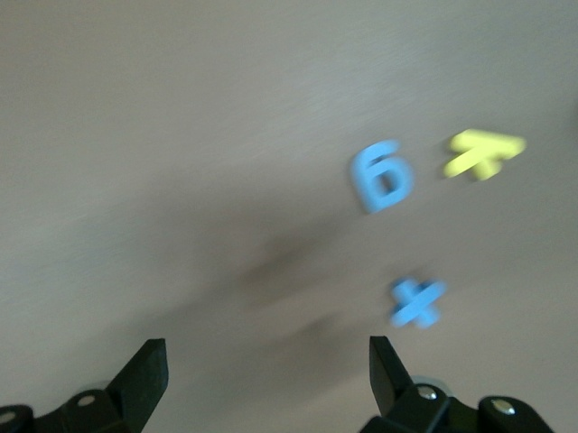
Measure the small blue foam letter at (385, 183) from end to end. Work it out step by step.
Real size ≈ 3.3 cm
Opposite edges: (367, 147), (395, 203)
Size in pixels = sqrt((395 - 367)^2 + (203 - 147)^2) = 63 px
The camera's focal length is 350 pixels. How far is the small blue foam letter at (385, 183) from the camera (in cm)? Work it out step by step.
Distance = focal length * real size / size in pixels = 350 * 3.3 / 63 = 18.3 cm
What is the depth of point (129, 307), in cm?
19.4
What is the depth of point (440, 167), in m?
0.18
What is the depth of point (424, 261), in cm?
19.2
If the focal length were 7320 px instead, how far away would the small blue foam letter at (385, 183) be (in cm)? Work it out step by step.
Distance = focal length * real size / size in pixels = 7320 * 3.3 / 63 = 383.4 cm
